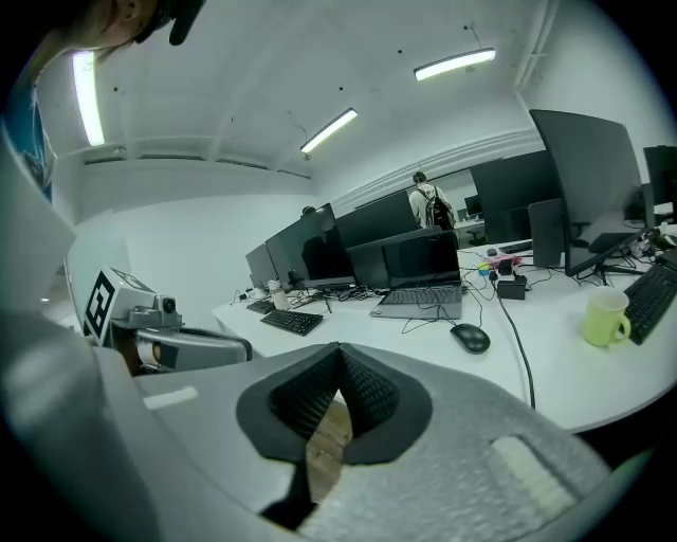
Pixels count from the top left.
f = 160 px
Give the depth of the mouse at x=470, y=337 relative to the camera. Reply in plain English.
From where the picture was taken, the mouse at x=470, y=337 is about 0.27 m away.

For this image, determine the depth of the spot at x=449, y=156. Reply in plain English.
The spot at x=449, y=156 has a depth from the camera of 2.14 m.

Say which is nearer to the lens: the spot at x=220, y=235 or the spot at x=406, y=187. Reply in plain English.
In this photo, of the spot at x=220, y=235 and the spot at x=406, y=187, the one closer to the camera is the spot at x=220, y=235.

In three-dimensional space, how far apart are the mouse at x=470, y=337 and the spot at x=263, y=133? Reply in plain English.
Going straight from the mouse at x=470, y=337 to the spot at x=263, y=133 covers 3.61 m.

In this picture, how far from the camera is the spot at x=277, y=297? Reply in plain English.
From where the picture was taken, the spot at x=277, y=297 is about 0.91 m away.

